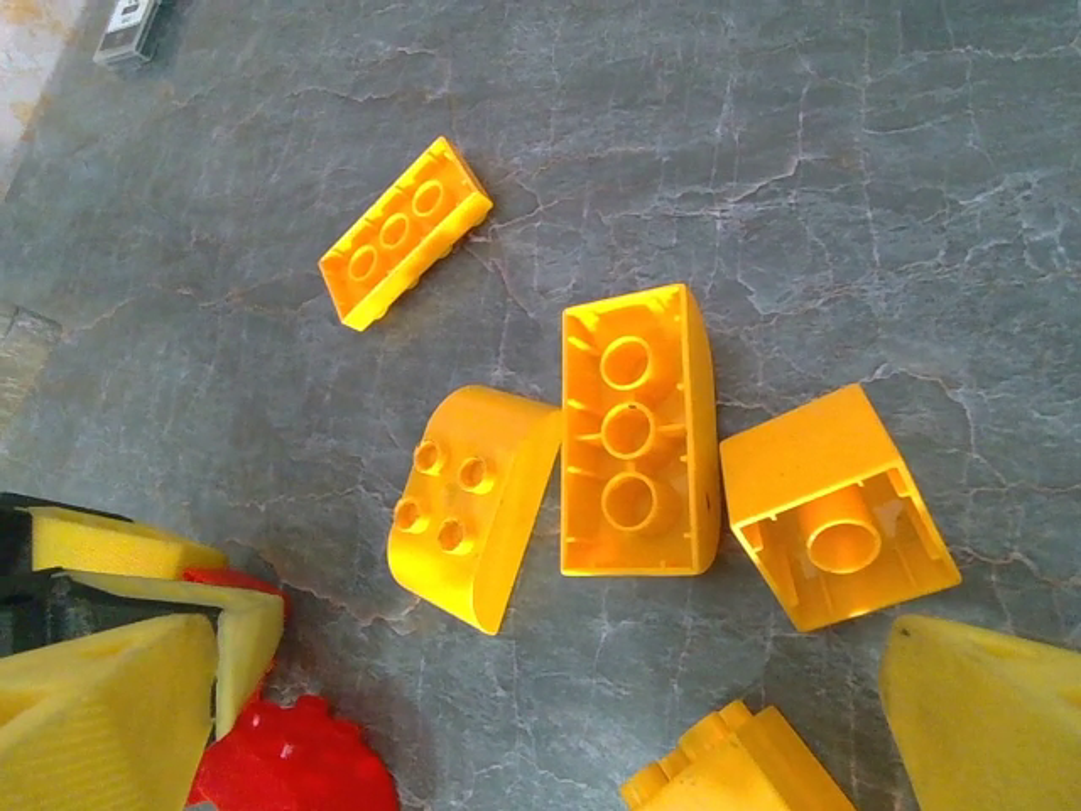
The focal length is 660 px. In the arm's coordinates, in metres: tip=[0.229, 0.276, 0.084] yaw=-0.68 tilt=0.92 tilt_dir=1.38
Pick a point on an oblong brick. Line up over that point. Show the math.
Oblong brick: at (634, 431)
Going straight down, the gripper lands at: (710, 636)
Offset right in the image ≈ -0.008 m
Offset up in the image ≈ 0.045 m
Image right, in the arm's axes = (cos(yaw), sin(yaw)) = (cos(-0.68), sin(-0.68)) = (0.778, -0.629)
Image up, in the arm's axes = (-sin(yaw), cos(yaw)) = (0.629, 0.778)
Move = offset right × image right + offset up × image up = -0.008 × (0.778, -0.629) + 0.045 × (0.629, 0.778) = (0.022, 0.040) m
Target = tip + move = (0.229, 0.276) + (0.022, 0.040) = (0.251, 0.316) m
Distance to move = √(0.022² + 0.040²) = 0.046 m
Already lined up (within 0.02 m)? 0.046 ≥ 0.02, so no
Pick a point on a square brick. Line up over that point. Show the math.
Square brick: at (840, 504)
Going straight down, the gripper lands at: (710, 636)
Offset right in the image ≈ 0.034 m
Offset up in the image ≈ 0.023 m
Image right, in the arm's axes = (cos(yaw), sin(yaw)) = (cos(-0.68), sin(-0.68)) = (0.778, -0.629)
Image up, in the arm's axes = (-sin(yaw), cos(yaw)) = (0.629, 0.778)
Move = offset right × image right + offset up × image up = 0.034 × (0.778, -0.629) + 0.023 × (0.629, 0.778) = (0.041, -0.003) m
Target = tip + move = (0.229, 0.276) + (0.041, -0.003) = (0.270, 0.273) m
Distance to move = √(0.041² + (-0.003)²) = 0.041 m
Already lined up (within 0.02 m)? 0.041 ≥ 0.02, so no
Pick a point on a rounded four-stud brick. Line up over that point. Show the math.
Rounded four-stud brick: at (465, 507)
Going straight down, the gripper lands at: (710, 636)
Offset right in the image ≈ -0.054 m
Offset up in the image ≈ 0.031 m
Image right, in the arm's axes = (cos(yaw), sin(yaw)) = (cos(-0.68), sin(-0.68)) = (0.778, -0.629)
Image up, in the arm's axes = (-sin(yaw), cos(yaw)) = (0.629, 0.778)
Move = offset right × image right + offset up × image up = -0.054 × (0.778, -0.629) + 0.031 × (0.629, 0.778) = (-0.023, 0.058) m
Target = tip + move = (0.229, 0.276) + (-0.023, 0.058) = (0.206, 0.334) m
Distance to move = √((-0.023)² + 0.058²) = 0.062 m
Already lined up (within 0.02 m)? 0.062 ≥ 0.02, so no
